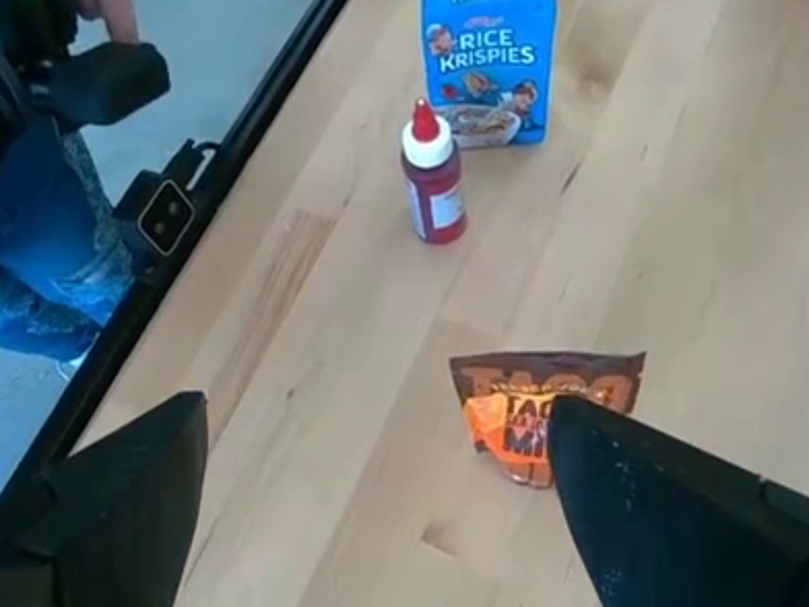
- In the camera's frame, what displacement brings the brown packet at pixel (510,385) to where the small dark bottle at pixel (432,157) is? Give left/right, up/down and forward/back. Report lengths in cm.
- 2.3 cm left, 11.9 cm up and 7.5 cm forward
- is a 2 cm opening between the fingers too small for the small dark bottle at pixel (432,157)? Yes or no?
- Yes
